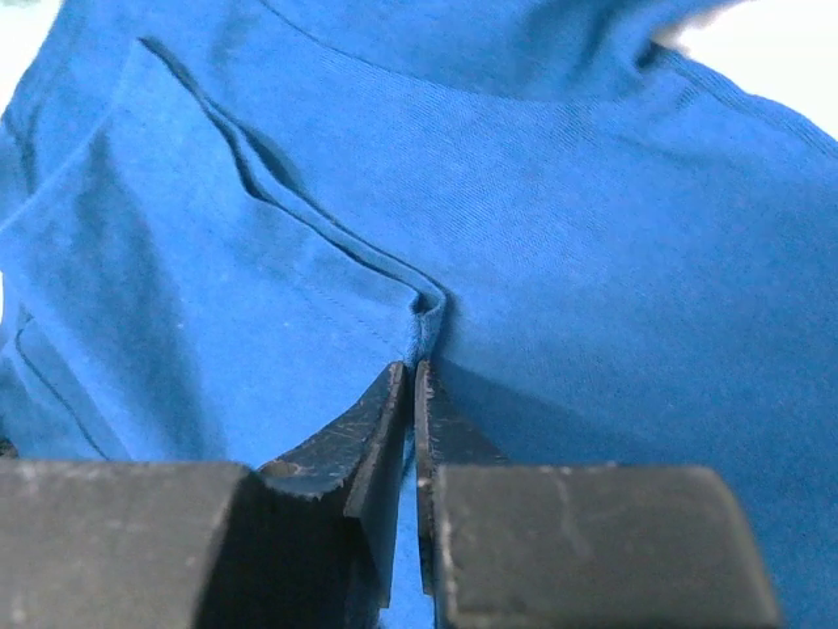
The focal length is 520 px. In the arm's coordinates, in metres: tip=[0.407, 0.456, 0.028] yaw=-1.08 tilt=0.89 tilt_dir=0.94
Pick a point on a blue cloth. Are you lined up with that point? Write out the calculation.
Blue cloth: pixel (269, 199)
Going straight down, the gripper lands at: (411, 375)
Offset right in the picture: about -0.051 m
Offset up in the picture: about 0.052 m
Picture right, in the arm's axes = (cos(yaw), sin(yaw)) = (cos(-1.08), sin(-1.08)) = (0.471, -0.882)
Picture up, in the arm's axes = (-sin(yaw), cos(yaw)) = (0.882, 0.471)
Move = offset right * picture right + offset up * picture up = -0.051 * (0.471, -0.882) + 0.052 * (0.882, 0.471) = (0.022, 0.069) m
Goal = tip + move = (0.407, 0.456) + (0.022, 0.069) = (0.429, 0.525) m
Length of the move = sqrt(0.022^2 + 0.069^2) = 0.072 m
Lined up (within 0.02 m)? 0.072 >= 0.02, so no
